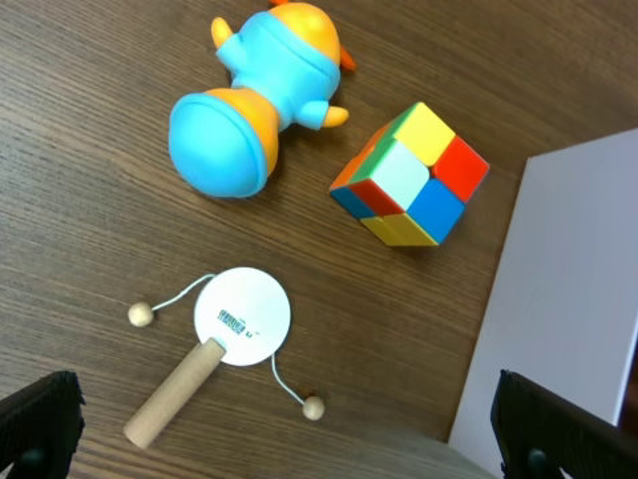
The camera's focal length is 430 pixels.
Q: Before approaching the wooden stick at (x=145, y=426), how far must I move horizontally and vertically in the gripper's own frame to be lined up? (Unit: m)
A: 0.066 metres left, then 0.092 metres down.
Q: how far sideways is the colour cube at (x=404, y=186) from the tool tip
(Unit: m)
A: 0.055 metres right.
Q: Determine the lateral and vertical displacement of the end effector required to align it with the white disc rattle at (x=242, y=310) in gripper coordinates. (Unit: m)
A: 0.023 metres left, then 0.057 metres down.
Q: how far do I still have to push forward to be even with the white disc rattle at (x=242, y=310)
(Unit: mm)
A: Approx. 112 millimetres.
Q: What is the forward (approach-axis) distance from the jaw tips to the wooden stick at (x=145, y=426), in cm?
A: Approx. 7.0 centimetres.
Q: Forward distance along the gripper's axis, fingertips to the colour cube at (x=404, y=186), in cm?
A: Approx. 12.2 centimetres.
